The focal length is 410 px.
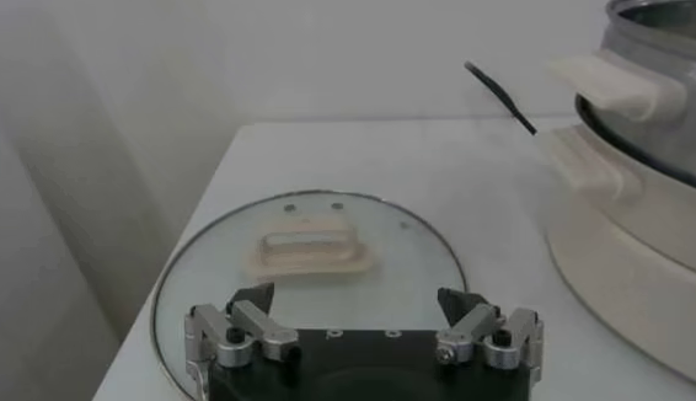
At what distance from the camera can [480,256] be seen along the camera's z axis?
16.12 inches

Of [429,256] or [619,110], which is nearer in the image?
[619,110]

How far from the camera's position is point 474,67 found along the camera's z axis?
60.7 centimetres

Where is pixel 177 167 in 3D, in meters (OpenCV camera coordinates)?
(-0.299, -0.057, 0.699)

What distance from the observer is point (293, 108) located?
2.121 feet

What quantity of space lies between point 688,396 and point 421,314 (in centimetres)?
19.0

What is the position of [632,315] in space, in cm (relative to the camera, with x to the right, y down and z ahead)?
(21.4, 8.6, 30.9)

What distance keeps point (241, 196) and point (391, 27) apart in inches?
12.73

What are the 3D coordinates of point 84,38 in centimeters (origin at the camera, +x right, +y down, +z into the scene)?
(-38.6, -23.6, 57.1)

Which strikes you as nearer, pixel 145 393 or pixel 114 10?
pixel 145 393

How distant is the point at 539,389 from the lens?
0.980ft

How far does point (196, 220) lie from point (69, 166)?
0.406m

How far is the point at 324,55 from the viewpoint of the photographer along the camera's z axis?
1.971ft

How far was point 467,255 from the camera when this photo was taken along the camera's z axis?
0.411 meters

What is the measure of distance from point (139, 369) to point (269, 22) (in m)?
0.470

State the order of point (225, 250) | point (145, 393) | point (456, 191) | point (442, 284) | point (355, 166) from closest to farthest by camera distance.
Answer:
point (145, 393), point (442, 284), point (225, 250), point (456, 191), point (355, 166)

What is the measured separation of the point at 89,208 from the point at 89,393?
1.079ft

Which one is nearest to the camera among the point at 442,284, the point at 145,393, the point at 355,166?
the point at 145,393

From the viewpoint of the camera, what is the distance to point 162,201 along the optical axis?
0.736m

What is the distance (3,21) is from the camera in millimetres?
552

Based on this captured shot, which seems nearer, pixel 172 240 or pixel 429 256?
pixel 429 256

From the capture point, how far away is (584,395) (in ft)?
0.965

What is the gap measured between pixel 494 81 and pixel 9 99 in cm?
76.6
